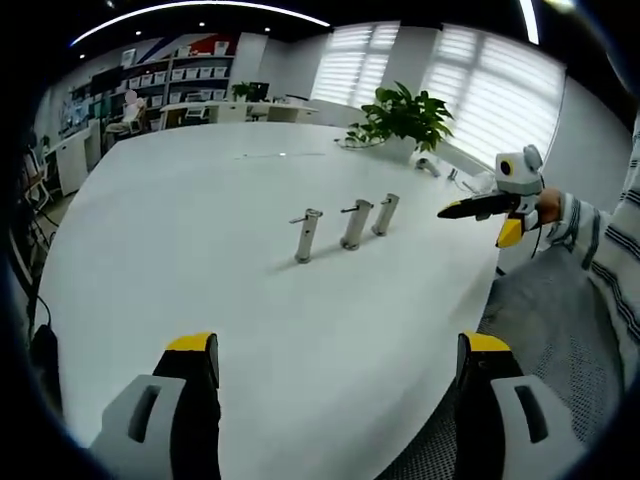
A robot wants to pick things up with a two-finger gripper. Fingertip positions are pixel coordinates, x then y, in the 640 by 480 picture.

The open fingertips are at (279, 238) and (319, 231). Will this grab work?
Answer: Yes

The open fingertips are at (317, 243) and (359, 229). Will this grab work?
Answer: No

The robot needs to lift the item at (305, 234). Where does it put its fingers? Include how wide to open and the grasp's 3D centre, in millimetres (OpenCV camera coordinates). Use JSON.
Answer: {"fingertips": [[286, 229], [326, 243]], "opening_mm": 46, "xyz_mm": [-30, -8, 223]}

